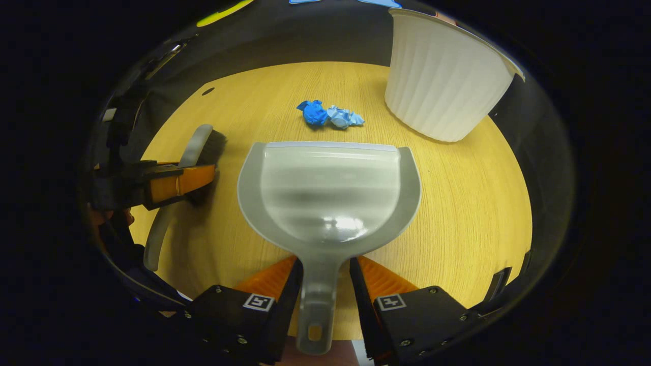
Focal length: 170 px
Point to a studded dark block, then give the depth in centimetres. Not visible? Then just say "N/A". N/A
Where in the image can you see the dustpan? Not visible? Then just say "N/A". (328,190)
Please report the distance between the lens and the spot at (334,209). A rough figure will do. 17 centimeters
Estimate depth: the crumpled blue trash near (329,115). A rough figure will do. Not visible? Then just say "N/A". 21 centimeters
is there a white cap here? no
